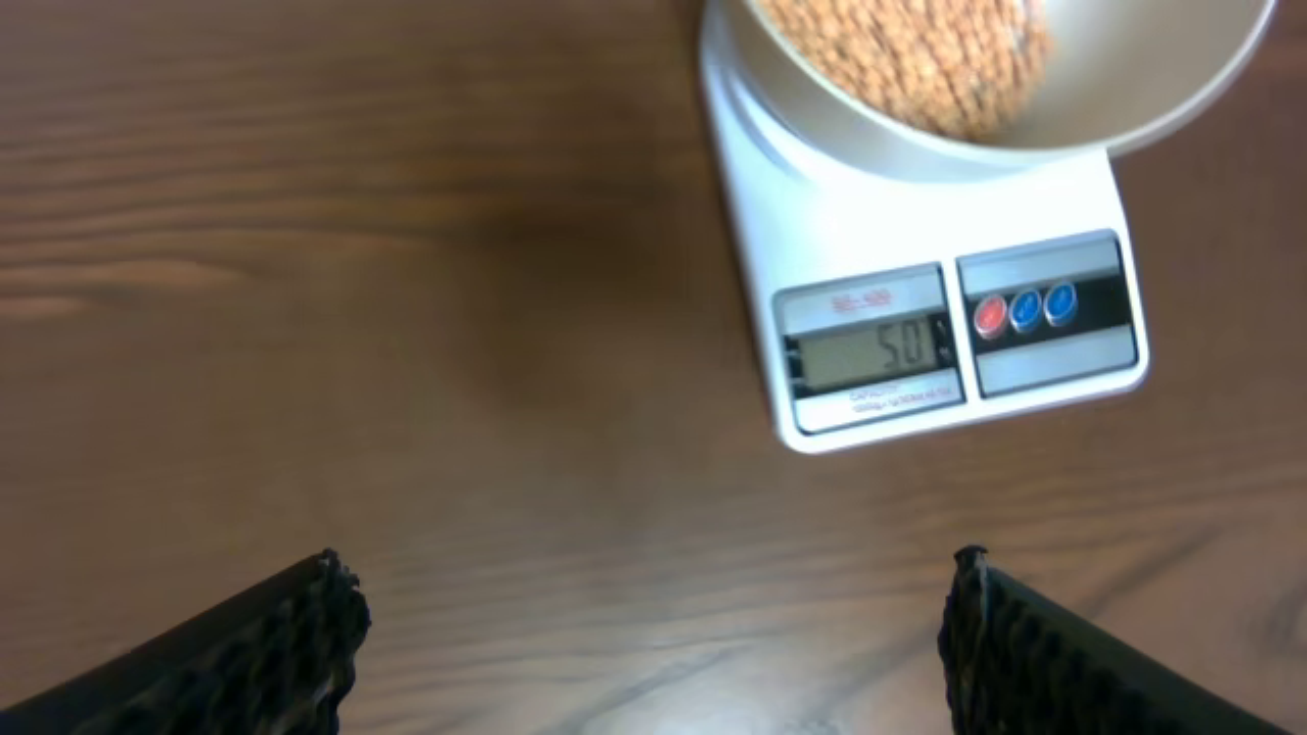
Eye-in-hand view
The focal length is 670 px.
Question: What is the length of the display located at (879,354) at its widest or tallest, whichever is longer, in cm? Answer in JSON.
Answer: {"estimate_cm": 5.1}

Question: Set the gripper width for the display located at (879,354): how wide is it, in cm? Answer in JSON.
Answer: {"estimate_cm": 2.2}

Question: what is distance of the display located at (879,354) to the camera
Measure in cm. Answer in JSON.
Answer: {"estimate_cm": 25.0}

